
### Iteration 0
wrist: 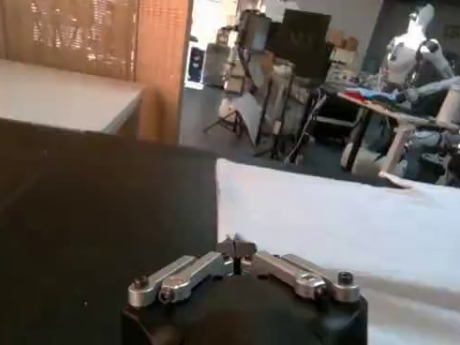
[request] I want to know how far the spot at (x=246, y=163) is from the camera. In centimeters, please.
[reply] That's 57.7 centimeters.
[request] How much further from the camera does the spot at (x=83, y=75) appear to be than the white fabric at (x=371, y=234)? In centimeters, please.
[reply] The gap is 62.6 centimeters.

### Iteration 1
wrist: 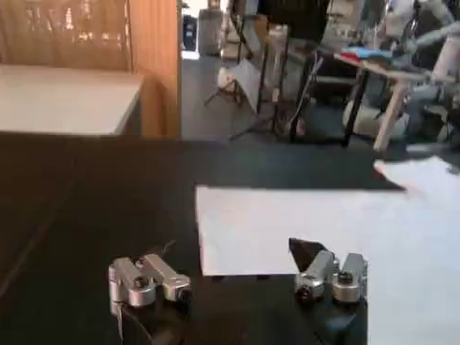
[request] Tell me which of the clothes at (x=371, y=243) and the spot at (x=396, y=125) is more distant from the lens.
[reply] Probably the spot at (x=396, y=125).
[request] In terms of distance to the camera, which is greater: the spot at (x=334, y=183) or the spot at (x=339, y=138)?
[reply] The spot at (x=339, y=138) is further.
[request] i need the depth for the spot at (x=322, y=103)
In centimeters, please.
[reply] Close to 402.0 centimeters.
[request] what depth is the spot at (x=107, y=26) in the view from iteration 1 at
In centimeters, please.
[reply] 122.0 centimeters or so.
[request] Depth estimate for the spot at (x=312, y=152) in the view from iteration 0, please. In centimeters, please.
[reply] It's about 357.2 centimeters away.
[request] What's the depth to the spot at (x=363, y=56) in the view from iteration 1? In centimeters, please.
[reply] Roughly 185.9 centimeters from the viewpoint.
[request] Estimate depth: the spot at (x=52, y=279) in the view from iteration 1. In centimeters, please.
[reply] The spot at (x=52, y=279) in the view from iteration 1 sits about 32.3 centimeters away.
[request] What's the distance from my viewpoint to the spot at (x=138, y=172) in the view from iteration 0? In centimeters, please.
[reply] Maybe 45.2 centimeters.
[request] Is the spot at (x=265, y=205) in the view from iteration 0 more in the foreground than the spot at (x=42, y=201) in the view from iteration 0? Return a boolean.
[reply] false
